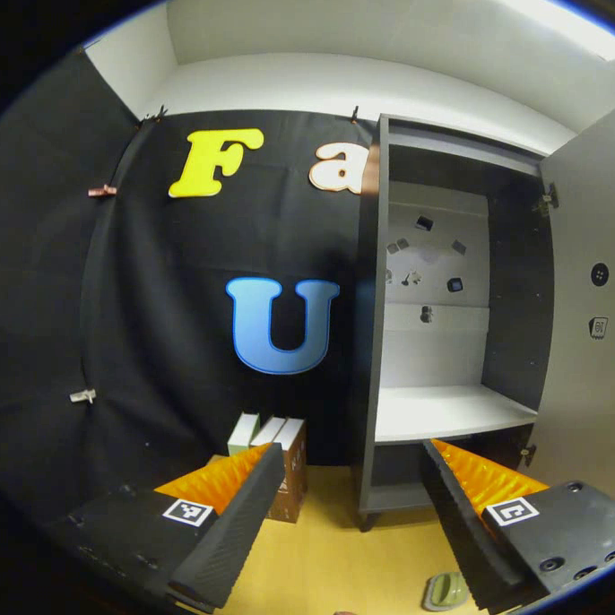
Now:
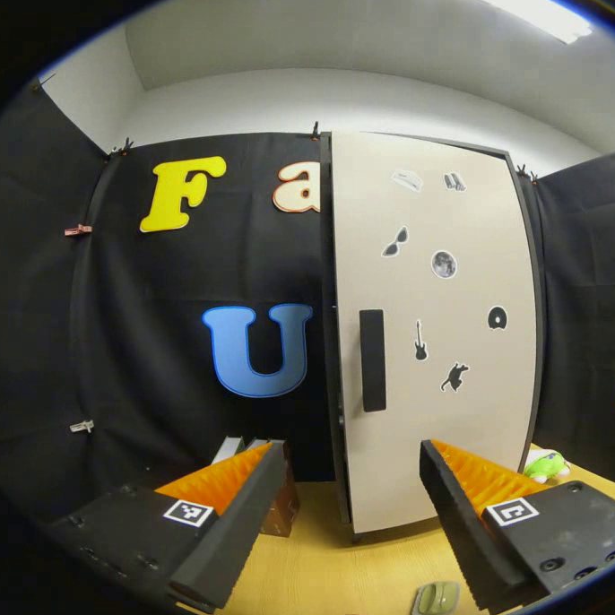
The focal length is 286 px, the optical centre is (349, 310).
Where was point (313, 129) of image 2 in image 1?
[353, 113]
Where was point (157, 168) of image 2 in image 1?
[192, 136]
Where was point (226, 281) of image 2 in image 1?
[254, 252]
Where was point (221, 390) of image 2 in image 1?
[238, 364]
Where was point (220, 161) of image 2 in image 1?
[257, 134]
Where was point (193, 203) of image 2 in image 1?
[227, 172]
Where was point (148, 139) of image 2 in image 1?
[183, 108]
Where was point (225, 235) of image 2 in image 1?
[257, 207]
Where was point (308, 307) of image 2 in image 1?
[336, 285]
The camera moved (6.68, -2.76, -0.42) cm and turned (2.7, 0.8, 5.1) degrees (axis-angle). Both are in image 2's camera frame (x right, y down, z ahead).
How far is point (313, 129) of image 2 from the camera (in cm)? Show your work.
Same point in image 1: (353, 113)
Lens distortion: too large to triangulate
Estimated depth ≈ 89.4 cm
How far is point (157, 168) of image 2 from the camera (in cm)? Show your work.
Same point in image 1: (192, 136)
Lens distortion: too large to triangulate
Estimated depth ≈ 74.6 cm
